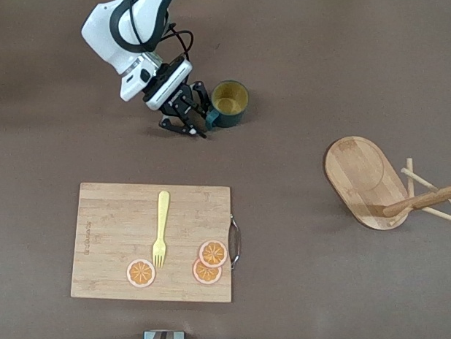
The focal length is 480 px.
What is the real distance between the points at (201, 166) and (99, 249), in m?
0.29
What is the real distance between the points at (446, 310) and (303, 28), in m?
0.69
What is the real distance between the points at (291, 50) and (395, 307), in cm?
60.5
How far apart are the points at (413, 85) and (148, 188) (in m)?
0.68
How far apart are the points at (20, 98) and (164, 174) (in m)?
0.40
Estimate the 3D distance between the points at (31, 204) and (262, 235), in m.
0.51
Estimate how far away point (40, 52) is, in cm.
119.6
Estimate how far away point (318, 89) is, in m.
1.15
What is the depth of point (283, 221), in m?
1.04
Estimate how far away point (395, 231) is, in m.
1.03
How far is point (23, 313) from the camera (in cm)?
98.5
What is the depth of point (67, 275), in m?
1.01
